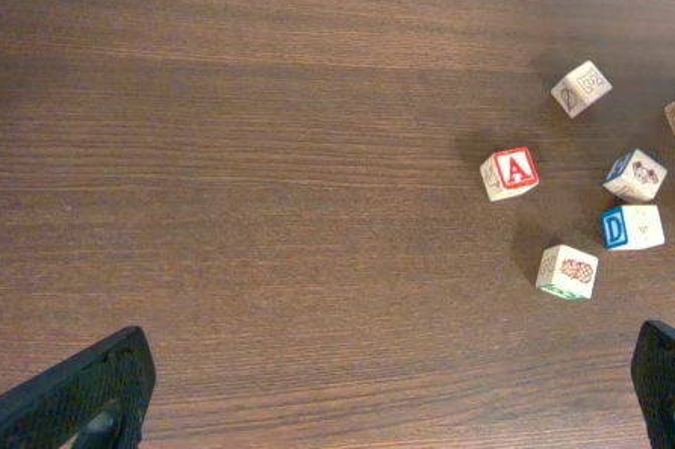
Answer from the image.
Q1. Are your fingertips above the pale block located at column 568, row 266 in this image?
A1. no

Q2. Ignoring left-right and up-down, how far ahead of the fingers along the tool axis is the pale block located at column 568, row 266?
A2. around 0.219 m

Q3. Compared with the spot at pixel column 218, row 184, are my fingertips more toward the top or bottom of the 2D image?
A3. bottom

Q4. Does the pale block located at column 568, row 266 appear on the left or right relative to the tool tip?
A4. right

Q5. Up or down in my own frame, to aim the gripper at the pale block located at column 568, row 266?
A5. down

